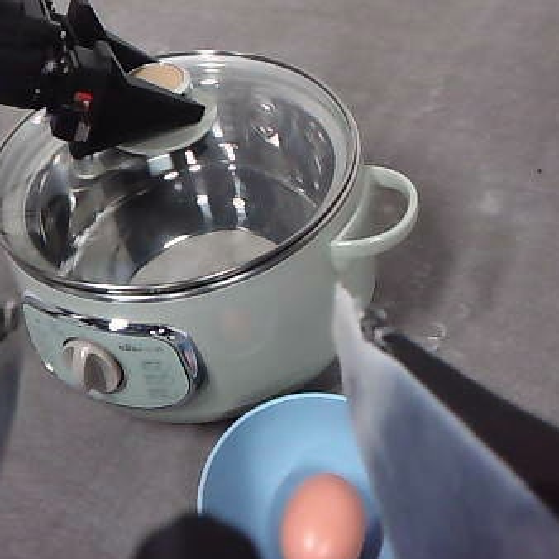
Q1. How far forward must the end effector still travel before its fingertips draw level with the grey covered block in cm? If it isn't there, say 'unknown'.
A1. unknown

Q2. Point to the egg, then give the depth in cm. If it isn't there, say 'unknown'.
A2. x=323, y=526, 37.5 centimeters

